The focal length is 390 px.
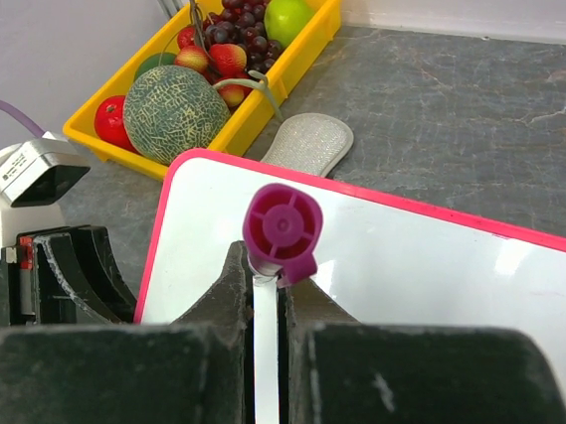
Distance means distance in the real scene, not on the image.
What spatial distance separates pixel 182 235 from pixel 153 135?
0.20 meters

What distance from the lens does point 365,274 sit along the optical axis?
196 millimetres

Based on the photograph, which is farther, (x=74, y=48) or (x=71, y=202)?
(x=74, y=48)

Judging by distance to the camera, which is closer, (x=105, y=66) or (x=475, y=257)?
(x=475, y=257)

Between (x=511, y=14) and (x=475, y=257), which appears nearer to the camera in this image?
(x=475, y=257)

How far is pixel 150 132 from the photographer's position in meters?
0.40

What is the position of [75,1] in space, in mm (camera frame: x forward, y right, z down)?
(610, -337, -342)

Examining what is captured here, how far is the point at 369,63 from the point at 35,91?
20.43 inches

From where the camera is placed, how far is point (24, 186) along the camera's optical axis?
224mm

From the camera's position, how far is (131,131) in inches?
16.26

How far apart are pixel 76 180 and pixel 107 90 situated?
0.32 metres

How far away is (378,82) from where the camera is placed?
1.628ft

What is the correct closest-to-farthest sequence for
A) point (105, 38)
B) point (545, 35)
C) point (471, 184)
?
point (471, 184) < point (545, 35) < point (105, 38)

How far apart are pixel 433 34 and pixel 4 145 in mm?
655

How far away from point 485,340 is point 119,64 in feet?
2.66

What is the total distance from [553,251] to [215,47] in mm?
444

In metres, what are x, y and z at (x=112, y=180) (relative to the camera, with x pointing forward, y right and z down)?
(0.520, -0.231, -0.043)

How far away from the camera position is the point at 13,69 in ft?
1.86

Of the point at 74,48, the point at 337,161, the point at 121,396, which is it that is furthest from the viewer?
the point at 74,48

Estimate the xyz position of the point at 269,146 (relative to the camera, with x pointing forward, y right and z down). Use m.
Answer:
(0.477, -0.017, -0.081)

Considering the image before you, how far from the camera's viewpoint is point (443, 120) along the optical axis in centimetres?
43.9

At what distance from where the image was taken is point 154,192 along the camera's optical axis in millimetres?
487

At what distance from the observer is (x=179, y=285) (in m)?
0.24
